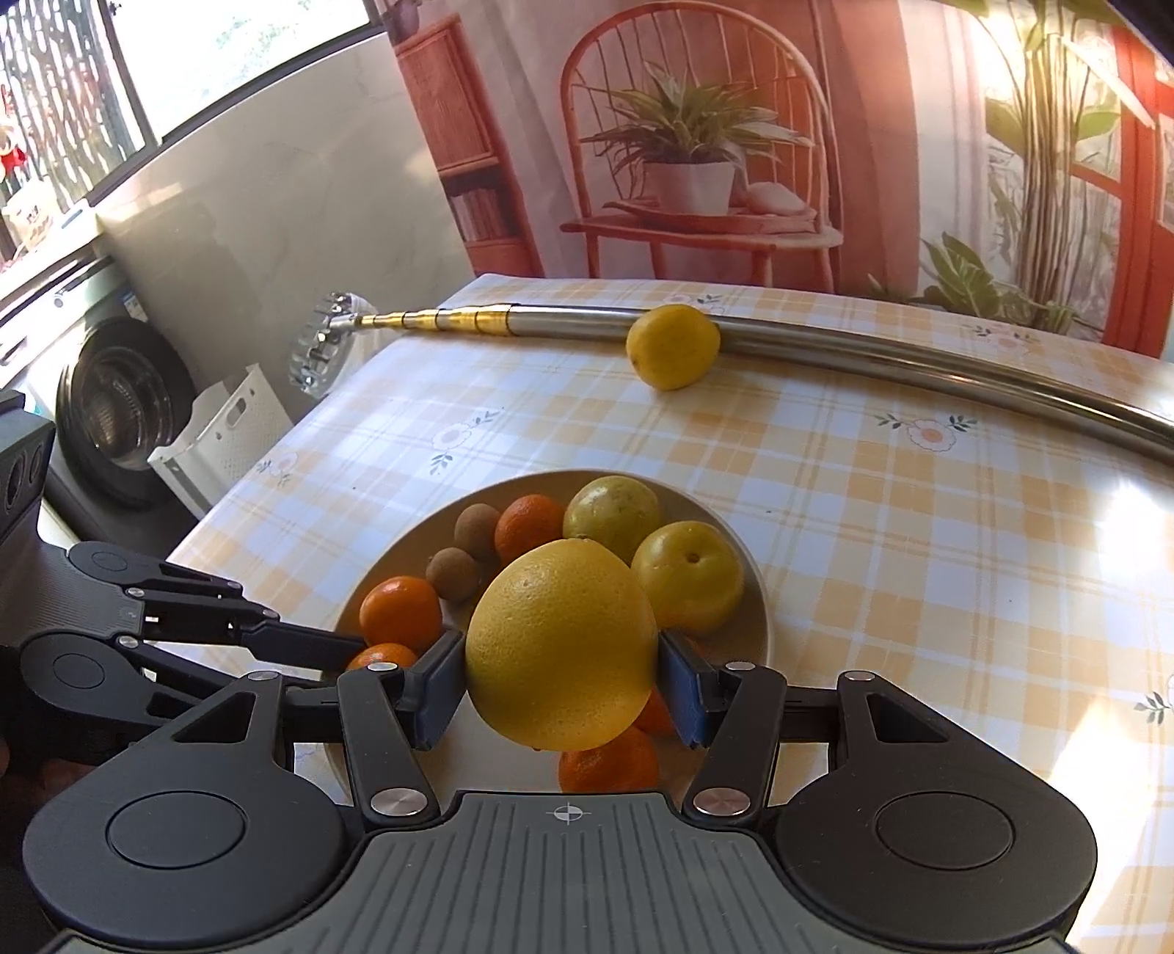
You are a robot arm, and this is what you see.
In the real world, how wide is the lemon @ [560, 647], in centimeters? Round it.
4 centimeters

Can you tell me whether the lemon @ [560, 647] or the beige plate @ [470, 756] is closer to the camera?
The lemon

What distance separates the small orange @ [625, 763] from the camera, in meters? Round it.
0.16 meters

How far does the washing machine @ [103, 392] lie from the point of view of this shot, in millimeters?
1066 millimeters

